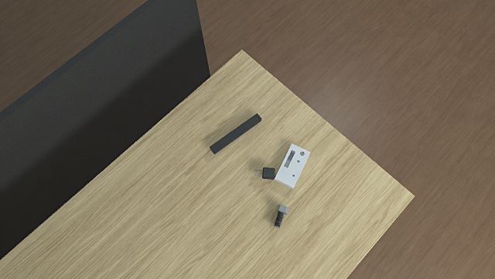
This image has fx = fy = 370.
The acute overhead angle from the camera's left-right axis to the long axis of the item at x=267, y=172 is 5°.
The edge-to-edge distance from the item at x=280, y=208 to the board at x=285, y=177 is 0.048 meters.
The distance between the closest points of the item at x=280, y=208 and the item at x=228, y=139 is 0.191 meters.
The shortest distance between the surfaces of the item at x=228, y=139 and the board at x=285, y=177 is 0.098 meters.
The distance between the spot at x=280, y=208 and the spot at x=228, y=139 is 0.208 meters.
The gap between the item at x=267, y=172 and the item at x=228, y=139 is 0.093 meters.
